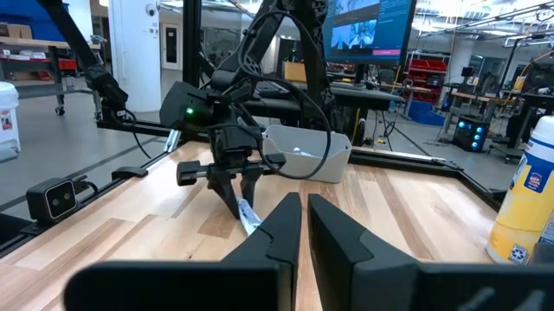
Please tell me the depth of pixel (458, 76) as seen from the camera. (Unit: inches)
188.5 inches

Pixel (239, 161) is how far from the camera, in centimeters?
45.1 centimeters

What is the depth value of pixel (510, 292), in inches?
1.4 inches

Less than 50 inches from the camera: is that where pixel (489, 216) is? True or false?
True

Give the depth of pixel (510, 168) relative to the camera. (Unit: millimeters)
3166 millimeters

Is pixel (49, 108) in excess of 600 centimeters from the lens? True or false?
False

